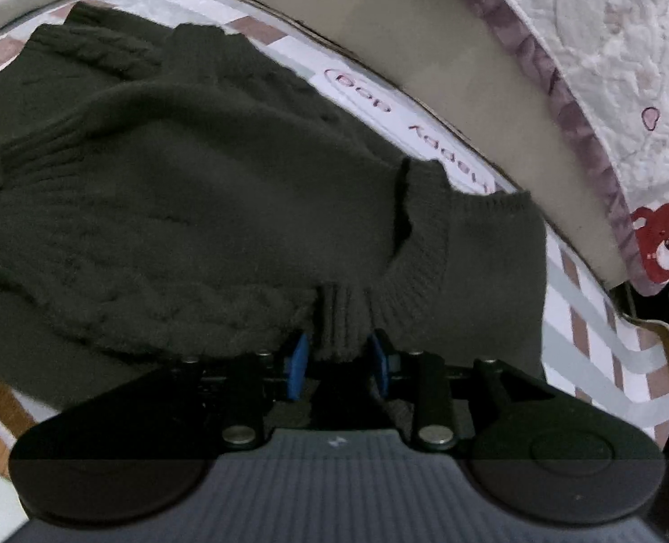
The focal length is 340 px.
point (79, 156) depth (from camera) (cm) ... 14
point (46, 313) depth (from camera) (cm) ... 10
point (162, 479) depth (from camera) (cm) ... 5
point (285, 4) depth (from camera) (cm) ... 43
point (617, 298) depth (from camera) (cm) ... 63
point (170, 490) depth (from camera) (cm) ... 4
